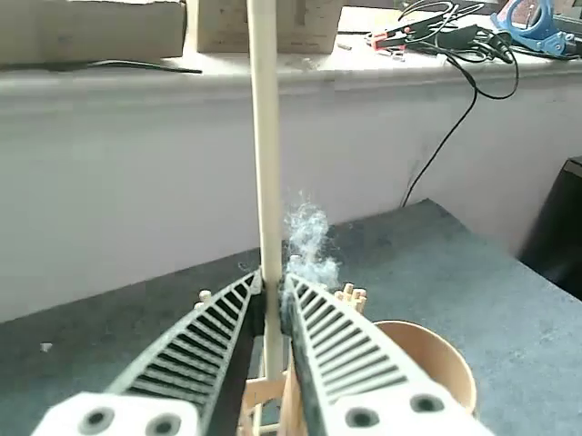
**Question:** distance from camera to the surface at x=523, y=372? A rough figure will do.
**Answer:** Roughly 47 cm

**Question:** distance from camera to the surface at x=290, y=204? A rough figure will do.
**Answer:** Roughly 59 cm

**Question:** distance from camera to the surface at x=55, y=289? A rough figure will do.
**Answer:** Roughly 46 cm

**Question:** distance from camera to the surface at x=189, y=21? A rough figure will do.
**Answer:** Roughly 45 cm

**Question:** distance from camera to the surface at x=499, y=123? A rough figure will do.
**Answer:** Roughly 78 cm

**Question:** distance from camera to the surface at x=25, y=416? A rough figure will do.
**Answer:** Roughly 36 cm

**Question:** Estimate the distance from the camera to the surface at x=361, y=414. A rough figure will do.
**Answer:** Roughly 7 cm

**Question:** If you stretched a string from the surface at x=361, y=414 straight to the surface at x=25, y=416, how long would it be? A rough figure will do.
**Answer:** Roughly 40 cm

